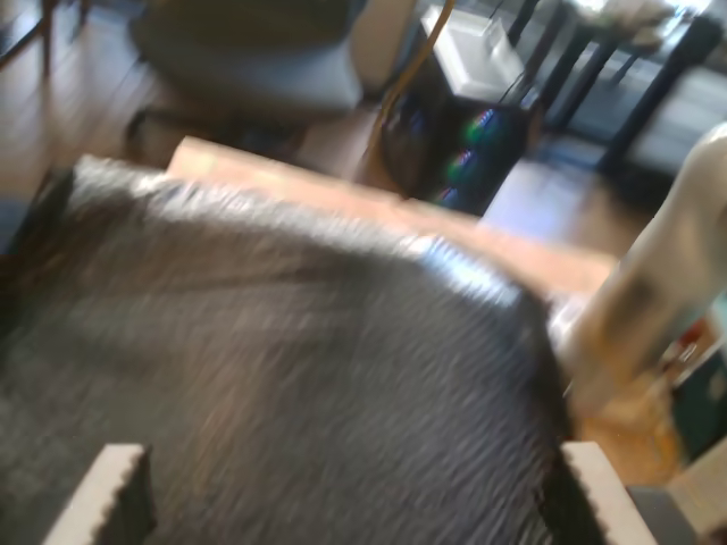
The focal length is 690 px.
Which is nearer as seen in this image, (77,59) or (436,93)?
(436,93)

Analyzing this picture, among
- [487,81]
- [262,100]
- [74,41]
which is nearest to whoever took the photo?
[262,100]

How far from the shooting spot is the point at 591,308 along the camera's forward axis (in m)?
0.752

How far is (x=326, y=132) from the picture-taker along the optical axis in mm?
2303

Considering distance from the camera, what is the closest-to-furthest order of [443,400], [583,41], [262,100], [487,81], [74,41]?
[443,400] → [262,100] → [487,81] → [583,41] → [74,41]

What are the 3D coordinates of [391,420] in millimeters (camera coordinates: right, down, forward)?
(21, 114, 553)

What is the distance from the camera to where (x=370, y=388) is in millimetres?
568

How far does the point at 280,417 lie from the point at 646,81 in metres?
2.563

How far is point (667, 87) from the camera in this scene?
251.0 cm

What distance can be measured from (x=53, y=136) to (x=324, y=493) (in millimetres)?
1726

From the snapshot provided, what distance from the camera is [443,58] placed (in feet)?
5.884

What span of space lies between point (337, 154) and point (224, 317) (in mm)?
1719

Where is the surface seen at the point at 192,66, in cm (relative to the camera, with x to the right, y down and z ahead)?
(-35.9, -44.0, 145.2)

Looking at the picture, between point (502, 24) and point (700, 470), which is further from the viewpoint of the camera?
point (502, 24)

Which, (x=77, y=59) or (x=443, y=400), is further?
(x=77, y=59)

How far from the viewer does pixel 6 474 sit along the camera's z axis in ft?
1.452

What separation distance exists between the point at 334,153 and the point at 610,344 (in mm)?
1608

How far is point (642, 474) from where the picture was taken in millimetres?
710

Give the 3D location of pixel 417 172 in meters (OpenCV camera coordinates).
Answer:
(0.145, -0.291, 1.910)

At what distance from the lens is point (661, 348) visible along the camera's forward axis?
72.8 cm

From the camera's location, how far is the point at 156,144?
2.018 m

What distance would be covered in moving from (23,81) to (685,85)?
2.241 m

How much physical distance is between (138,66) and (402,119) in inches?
35.02
